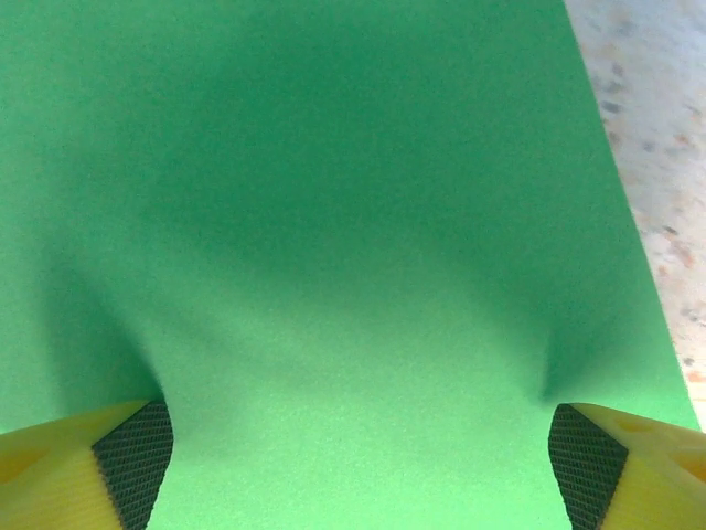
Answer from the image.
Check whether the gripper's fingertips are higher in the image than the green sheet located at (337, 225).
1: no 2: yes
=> 1
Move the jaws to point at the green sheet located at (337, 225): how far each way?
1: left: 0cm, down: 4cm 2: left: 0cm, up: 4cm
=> 2
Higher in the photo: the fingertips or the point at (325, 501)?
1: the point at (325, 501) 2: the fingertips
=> 2
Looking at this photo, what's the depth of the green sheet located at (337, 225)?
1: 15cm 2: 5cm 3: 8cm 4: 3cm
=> 3
